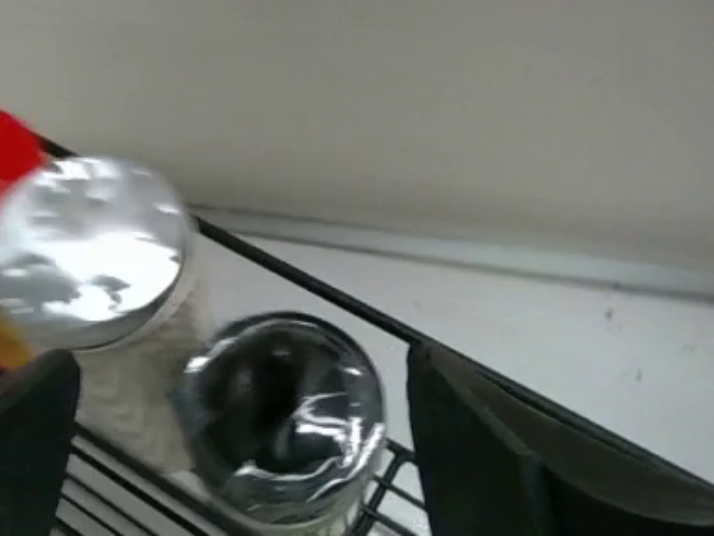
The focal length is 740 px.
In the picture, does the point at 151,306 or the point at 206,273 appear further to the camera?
the point at 206,273

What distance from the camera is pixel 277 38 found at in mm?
418

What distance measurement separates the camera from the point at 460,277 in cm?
53.3

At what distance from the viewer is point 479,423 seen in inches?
4.12

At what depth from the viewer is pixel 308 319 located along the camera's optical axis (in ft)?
0.739

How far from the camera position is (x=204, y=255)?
52.6cm

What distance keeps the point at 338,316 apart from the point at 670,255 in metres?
0.244

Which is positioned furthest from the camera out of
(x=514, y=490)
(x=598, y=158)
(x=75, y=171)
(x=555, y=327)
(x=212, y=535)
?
(x=555, y=327)

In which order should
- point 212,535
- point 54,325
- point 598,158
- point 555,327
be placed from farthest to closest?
point 555,327 → point 598,158 → point 212,535 → point 54,325

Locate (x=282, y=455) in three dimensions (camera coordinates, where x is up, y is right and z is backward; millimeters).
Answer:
(-53, -21, -208)

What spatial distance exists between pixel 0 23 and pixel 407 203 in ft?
0.971

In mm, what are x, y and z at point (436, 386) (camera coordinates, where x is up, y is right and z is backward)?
(-21, 14, -130)

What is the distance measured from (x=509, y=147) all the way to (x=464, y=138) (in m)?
0.029

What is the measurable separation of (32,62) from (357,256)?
0.847 ft

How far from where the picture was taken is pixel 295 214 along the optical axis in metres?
0.555

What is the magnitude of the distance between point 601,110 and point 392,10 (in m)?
0.139

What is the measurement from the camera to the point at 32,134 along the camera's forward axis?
227mm

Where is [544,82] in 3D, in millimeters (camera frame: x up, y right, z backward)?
(105, 105, -431)

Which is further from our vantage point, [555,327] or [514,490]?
[555,327]

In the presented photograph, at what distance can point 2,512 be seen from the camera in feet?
0.341

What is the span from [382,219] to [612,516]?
491mm

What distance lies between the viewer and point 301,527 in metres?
0.218

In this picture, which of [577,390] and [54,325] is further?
[577,390]
